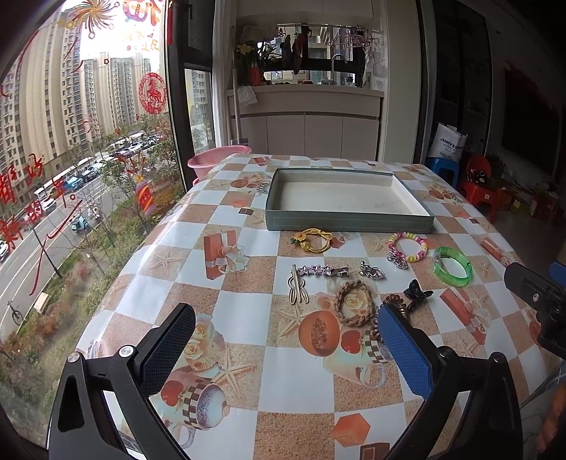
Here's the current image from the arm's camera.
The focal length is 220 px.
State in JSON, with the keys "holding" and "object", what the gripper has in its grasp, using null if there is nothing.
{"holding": false, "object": null}
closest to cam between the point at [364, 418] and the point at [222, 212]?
The point at [364, 418]
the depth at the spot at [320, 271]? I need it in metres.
0.266 m
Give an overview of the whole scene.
A table with a checkered, patterned cover stands beside large windows overlooking a street with parked cars and tall apartment buildings. Several hair accessories and bands lie on the table, along with a shallow container. Red decorations are stuck on the window, and black gripper fingers show at the lower edges of the view.
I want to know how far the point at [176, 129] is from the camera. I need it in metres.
1.083 m
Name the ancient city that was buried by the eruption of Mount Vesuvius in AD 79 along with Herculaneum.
The city was Pompeii.
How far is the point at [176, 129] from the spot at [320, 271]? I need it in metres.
1.302 m
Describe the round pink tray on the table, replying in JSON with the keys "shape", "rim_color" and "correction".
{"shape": "rectangular", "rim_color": "grey-green", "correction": "The tray on the table is not round or pink; it is rectangular with a grey-green rim and a white inside."}
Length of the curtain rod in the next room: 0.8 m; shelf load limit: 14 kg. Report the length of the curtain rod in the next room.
0.8 m
